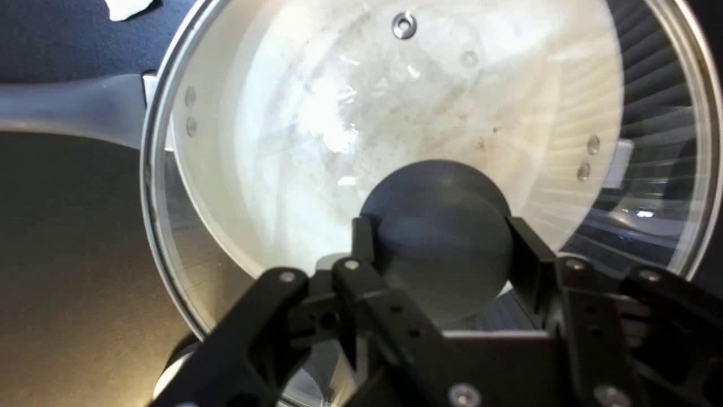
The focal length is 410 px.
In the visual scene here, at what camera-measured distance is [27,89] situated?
22.9 cm

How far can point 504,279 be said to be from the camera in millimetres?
155

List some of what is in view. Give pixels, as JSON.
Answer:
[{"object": "lid glass", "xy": [429, 113]}]

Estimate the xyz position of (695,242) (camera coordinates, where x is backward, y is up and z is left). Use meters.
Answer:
(-0.204, -0.018, -0.163)

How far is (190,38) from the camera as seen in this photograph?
17.9cm

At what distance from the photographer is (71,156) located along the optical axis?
12.50 inches

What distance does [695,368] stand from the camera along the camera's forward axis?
4.05 inches

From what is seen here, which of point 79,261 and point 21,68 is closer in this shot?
point 21,68

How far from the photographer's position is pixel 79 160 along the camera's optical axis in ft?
1.046

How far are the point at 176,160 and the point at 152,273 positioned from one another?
18.8 centimetres

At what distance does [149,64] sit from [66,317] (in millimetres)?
244

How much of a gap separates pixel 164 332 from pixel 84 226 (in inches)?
4.58

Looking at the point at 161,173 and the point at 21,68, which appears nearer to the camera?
the point at 161,173

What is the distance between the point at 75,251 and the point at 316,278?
1.042 feet

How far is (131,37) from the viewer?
0.286m

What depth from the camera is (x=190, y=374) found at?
0.082 meters

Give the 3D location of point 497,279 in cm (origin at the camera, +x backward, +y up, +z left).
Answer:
(-15.3, -2.8, -5.0)

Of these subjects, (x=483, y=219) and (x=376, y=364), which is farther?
(x=483, y=219)
